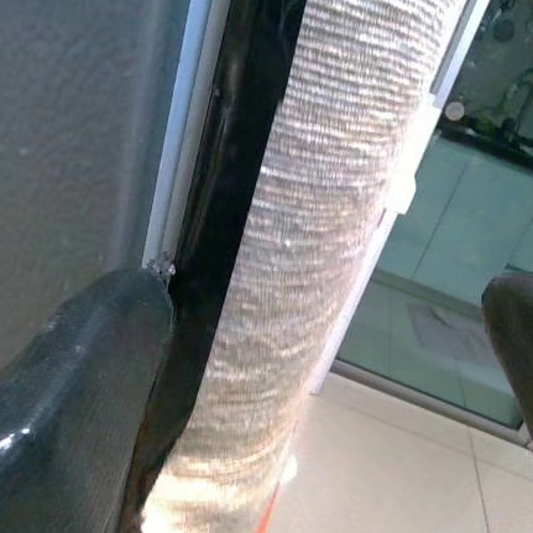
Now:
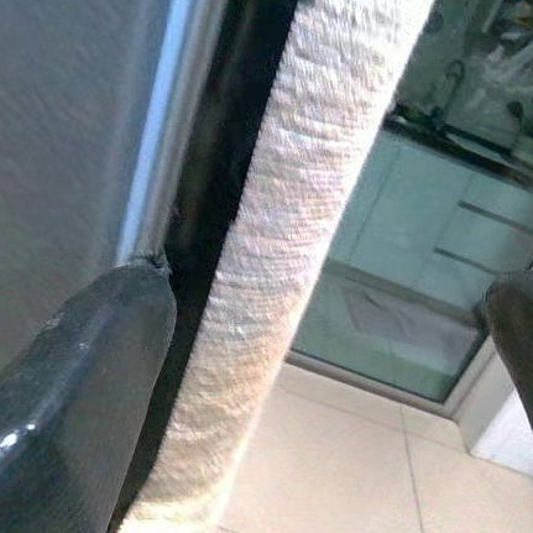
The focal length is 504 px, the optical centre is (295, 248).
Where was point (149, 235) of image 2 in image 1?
moved
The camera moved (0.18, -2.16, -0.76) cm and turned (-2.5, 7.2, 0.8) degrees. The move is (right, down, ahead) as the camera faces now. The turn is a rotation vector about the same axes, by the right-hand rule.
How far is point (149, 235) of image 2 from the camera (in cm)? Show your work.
In image 1: it moved, so can't triangulate
Estimated depth ≈ 9.3 cm
